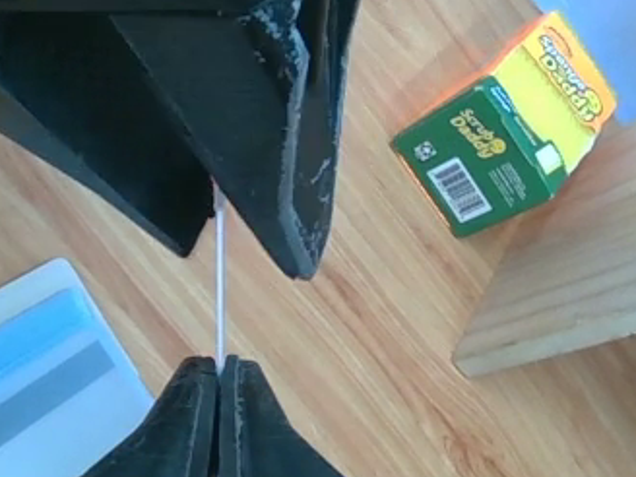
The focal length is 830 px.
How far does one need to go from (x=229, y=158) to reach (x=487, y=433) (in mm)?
376

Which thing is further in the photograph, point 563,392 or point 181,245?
point 563,392

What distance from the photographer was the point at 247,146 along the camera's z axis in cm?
11.6

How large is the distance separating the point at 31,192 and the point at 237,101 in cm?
25.2

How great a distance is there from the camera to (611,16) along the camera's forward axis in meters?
0.667

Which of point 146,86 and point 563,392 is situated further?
point 563,392

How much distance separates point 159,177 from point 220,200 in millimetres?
22

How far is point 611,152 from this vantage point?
1.762 feet

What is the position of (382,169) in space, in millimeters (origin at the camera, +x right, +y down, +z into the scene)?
(35, -38, 481)

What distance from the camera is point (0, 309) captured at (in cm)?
30.5

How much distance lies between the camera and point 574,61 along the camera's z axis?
1.702 ft

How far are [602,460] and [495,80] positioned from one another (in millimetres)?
239

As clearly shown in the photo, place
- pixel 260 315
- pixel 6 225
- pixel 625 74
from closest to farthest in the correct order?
pixel 6 225, pixel 260 315, pixel 625 74

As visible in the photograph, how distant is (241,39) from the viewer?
93 millimetres

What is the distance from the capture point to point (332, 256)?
0.432 meters

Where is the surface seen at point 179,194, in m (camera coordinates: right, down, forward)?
(-0.027, -0.009, 0.162)

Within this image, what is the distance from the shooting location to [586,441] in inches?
20.26

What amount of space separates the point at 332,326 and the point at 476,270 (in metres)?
0.124

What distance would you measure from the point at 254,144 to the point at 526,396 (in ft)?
1.353

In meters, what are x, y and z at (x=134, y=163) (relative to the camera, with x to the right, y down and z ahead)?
(-0.033, -0.013, 0.148)

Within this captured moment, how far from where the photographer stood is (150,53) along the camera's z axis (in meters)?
0.101

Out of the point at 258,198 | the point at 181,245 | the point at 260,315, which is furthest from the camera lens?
the point at 260,315

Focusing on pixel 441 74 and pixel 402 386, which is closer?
pixel 402 386
